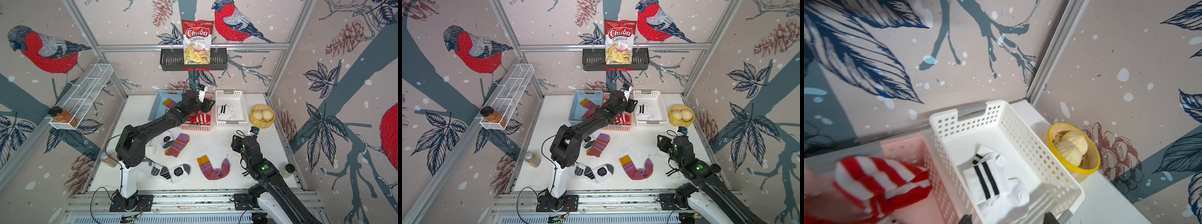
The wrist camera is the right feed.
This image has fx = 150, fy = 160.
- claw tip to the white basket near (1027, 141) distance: 12.2 inches
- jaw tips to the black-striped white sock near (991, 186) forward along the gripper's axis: 6.4 inches
